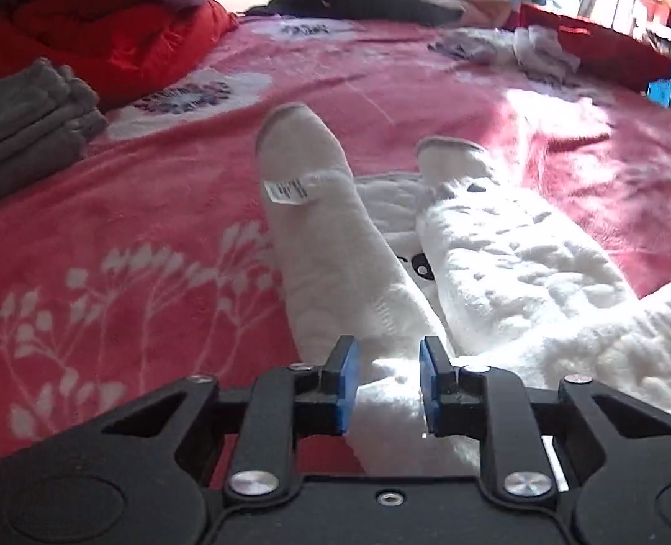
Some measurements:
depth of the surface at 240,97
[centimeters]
49.3 centimeters
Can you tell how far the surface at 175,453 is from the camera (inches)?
2.7 inches
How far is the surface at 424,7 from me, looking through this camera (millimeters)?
952 millimeters
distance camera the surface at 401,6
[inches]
37.2 inches
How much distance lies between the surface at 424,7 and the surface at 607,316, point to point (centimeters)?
101.5 centimeters
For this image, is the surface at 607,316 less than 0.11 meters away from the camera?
no
